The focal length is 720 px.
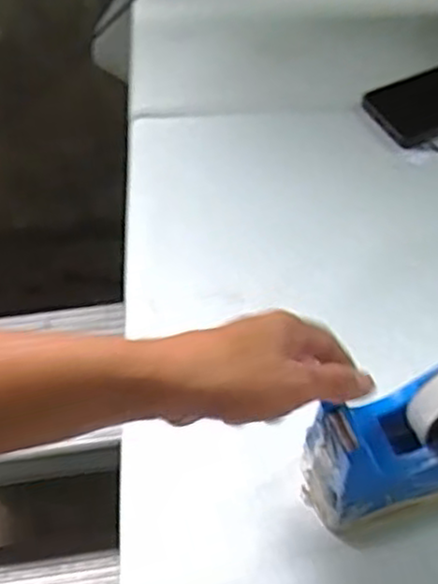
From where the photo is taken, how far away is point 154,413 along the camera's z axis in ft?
1.133

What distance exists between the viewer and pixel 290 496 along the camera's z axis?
1.525 feet

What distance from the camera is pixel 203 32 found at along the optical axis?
2.653 ft

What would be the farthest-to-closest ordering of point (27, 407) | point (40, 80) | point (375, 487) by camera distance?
point (40, 80), point (375, 487), point (27, 407)

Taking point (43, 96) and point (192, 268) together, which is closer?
point (192, 268)

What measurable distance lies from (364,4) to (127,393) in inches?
25.36

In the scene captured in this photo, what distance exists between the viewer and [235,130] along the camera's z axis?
2.261ft

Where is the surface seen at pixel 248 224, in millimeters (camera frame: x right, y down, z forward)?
(26, -58, 628)

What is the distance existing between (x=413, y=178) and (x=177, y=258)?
22.2 centimetres

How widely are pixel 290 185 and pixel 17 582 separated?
75.1 cm

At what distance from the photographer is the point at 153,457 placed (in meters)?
0.475

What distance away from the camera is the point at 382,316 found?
56.1cm

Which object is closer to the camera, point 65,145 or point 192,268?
point 192,268

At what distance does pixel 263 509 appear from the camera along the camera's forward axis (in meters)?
0.462

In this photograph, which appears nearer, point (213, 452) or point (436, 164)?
point (213, 452)

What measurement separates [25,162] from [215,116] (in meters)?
0.630

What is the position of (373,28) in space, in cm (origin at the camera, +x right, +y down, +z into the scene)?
(16.6, -28.0, 79.2)

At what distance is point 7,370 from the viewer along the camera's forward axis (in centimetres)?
32.4

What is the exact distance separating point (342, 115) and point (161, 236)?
21.4 centimetres

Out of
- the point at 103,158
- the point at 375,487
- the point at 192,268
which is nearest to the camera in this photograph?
the point at 375,487

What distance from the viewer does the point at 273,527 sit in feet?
1.494

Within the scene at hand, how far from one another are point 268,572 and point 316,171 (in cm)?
35.4

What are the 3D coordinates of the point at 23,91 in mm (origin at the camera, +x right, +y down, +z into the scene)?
(-297, -305, 1151)
